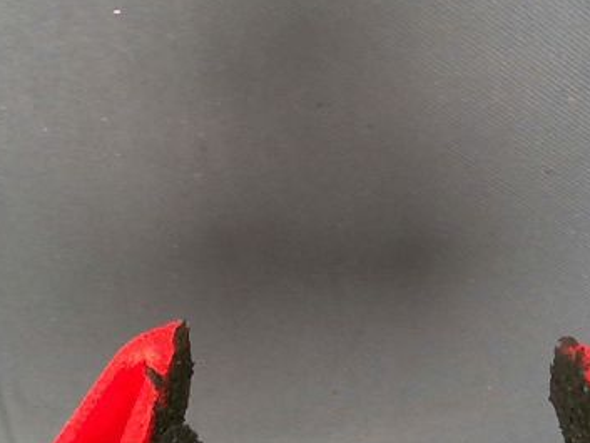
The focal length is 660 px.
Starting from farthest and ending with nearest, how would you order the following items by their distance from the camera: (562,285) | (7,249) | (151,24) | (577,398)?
(562,285)
(7,249)
(151,24)
(577,398)

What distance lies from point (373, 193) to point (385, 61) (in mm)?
39

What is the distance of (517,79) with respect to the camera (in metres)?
0.185

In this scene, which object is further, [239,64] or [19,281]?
[19,281]

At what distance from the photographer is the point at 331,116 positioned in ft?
0.602

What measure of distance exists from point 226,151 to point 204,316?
55mm

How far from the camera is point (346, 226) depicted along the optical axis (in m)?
0.199

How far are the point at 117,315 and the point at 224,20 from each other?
0.095m

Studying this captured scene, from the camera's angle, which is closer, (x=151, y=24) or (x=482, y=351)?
(x=151, y=24)

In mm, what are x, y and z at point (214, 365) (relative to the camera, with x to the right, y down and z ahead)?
(-26, 47, 215)

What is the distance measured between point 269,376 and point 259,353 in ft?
0.034

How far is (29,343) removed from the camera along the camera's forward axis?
0.670 ft

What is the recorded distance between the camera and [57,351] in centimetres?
20.7

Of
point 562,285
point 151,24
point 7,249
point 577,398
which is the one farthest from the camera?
point 562,285

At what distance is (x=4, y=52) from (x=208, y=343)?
10.4 cm

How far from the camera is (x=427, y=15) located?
17.4 cm

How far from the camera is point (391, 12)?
0.173m

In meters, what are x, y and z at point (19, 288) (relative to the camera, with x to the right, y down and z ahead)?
(-0.082, 0.020, 0.196)

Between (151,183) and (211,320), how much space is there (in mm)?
49

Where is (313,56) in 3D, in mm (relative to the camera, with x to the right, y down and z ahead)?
(5, -45, 176)

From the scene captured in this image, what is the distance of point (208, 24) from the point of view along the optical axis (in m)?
0.170

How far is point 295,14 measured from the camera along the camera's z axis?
0.560ft
